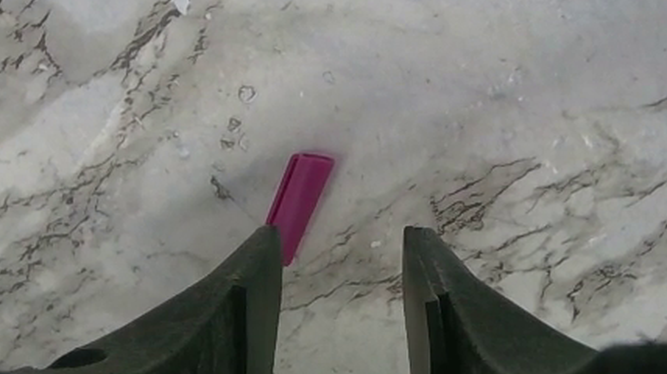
hmm, the magenta cap... left of my hand or right? left
Forward distance along the approach axis, fingertips to the magenta cap? 0.048m
